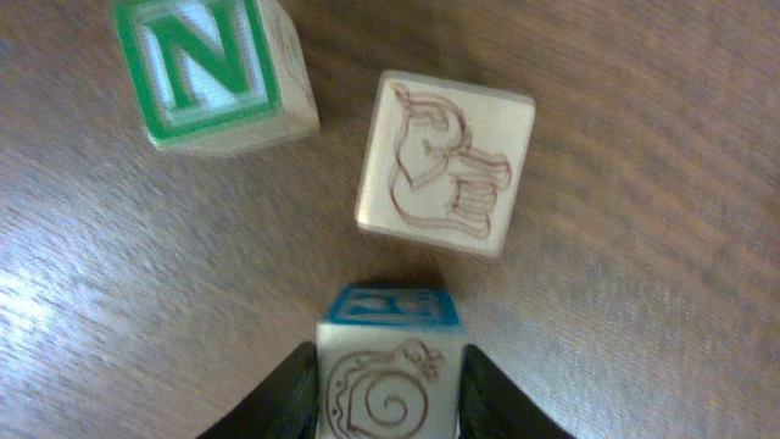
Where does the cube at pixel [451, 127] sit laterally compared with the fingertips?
Right by 1.3 cm

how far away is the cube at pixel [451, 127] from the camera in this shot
7.7 cm

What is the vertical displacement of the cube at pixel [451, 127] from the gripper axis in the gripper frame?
Up by 5.5 cm

